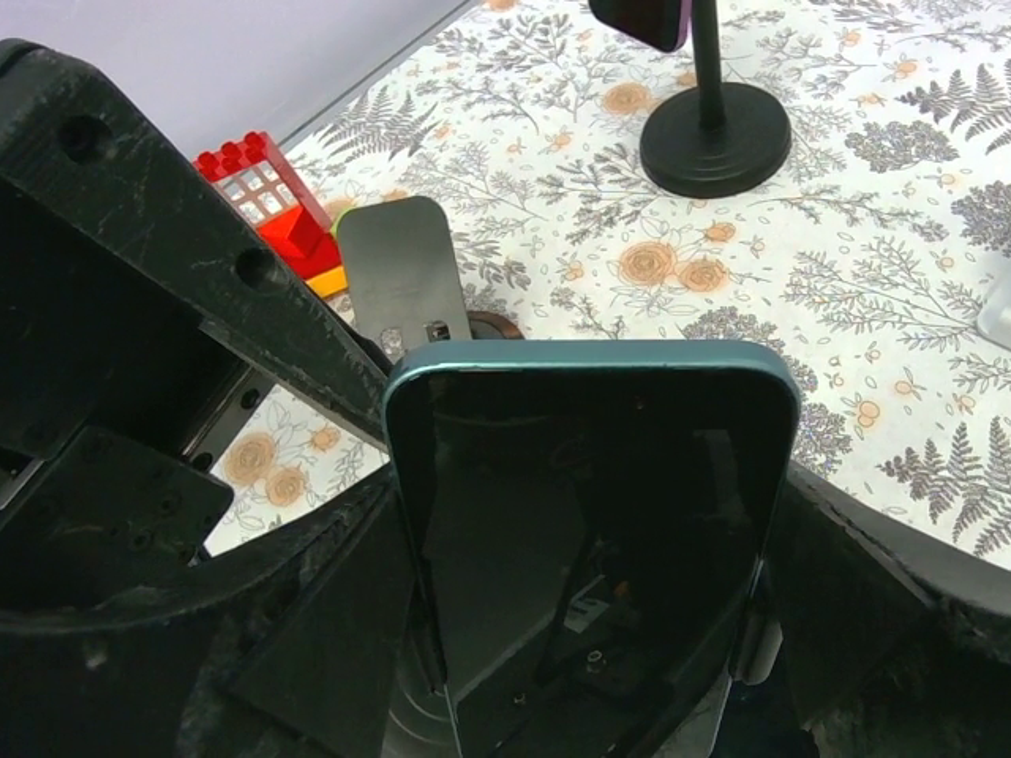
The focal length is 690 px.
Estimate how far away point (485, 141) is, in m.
0.579
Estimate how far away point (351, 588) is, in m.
0.102
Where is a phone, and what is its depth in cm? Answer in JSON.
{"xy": [593, 454], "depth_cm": 11.4}
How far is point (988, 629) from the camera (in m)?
0.062
